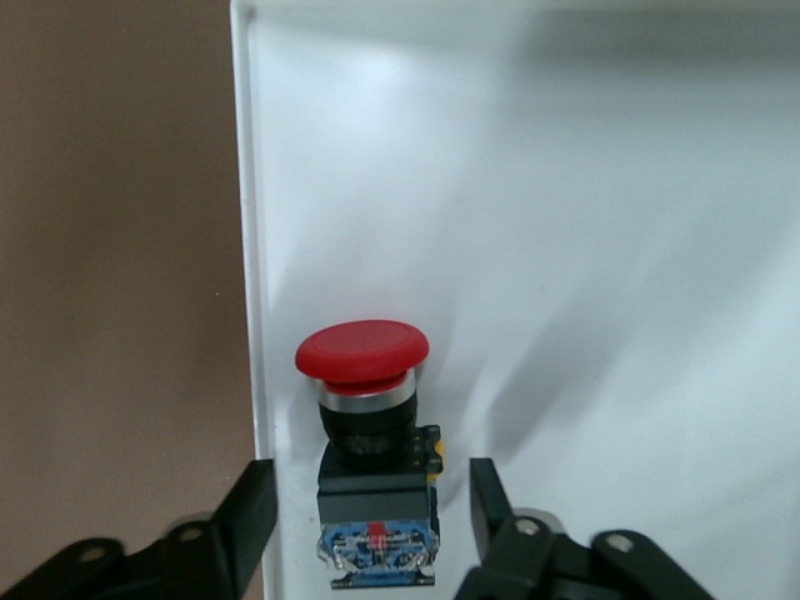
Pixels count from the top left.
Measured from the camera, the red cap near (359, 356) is 0.167 m away.
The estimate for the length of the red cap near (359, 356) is 0.046 m.
